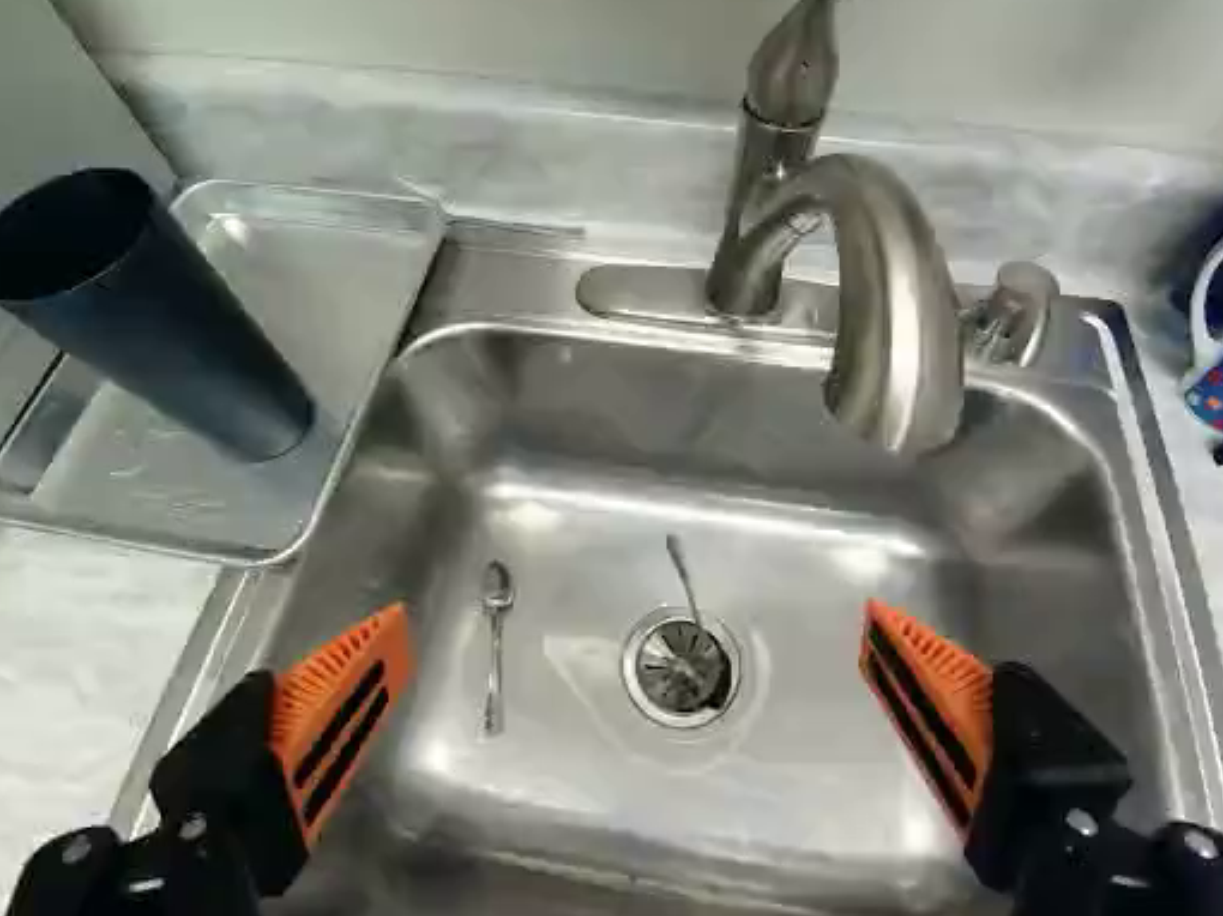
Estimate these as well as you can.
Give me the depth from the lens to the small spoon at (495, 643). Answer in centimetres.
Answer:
Around 55.4 centimetres.
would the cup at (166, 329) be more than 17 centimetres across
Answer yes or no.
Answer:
no
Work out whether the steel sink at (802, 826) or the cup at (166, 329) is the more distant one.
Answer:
It's the steel sink.
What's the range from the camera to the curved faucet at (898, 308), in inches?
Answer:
Roughly 8.1 inches.
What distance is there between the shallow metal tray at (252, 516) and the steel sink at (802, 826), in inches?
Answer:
About 19.5 inches, straight-line.
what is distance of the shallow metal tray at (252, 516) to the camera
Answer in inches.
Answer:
I'd say 15.0 inches.
